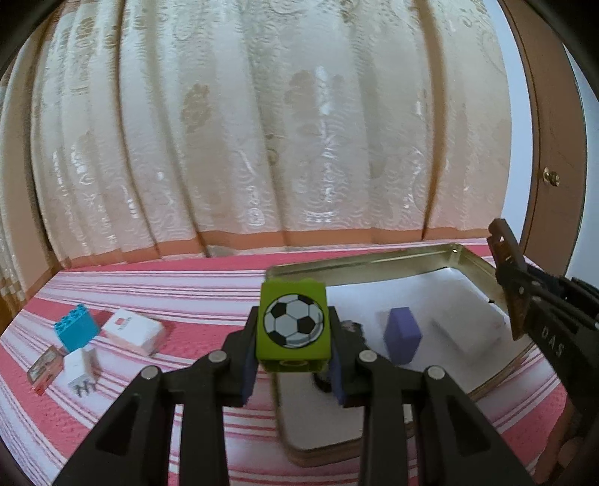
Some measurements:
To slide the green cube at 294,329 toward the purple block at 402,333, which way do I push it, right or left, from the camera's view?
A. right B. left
A
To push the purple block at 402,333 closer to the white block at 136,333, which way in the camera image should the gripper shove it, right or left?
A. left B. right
A
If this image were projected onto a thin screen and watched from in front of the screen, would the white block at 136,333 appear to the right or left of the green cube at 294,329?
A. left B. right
A
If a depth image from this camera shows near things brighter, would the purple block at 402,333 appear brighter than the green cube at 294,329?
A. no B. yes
A
